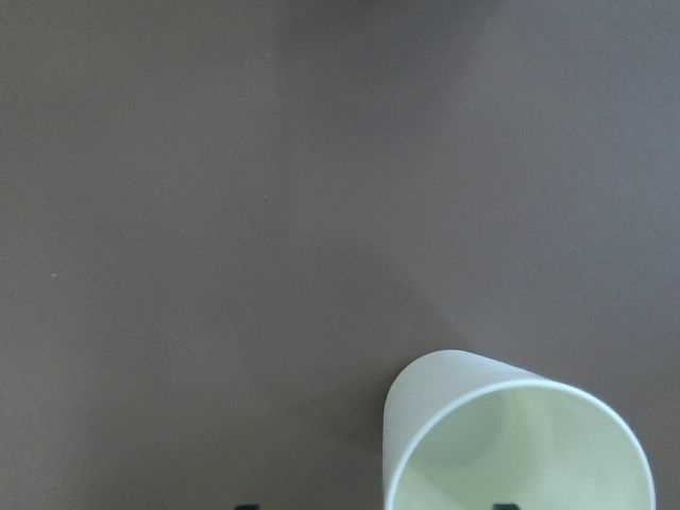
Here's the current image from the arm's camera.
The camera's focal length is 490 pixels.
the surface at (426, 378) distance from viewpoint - 7.2 in.
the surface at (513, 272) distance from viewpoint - 8.6 in.
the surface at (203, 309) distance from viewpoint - 8.4 in.
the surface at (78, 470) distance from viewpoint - 8.4 in.
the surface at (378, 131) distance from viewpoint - 8.4 in.
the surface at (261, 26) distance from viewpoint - 8.3 in.
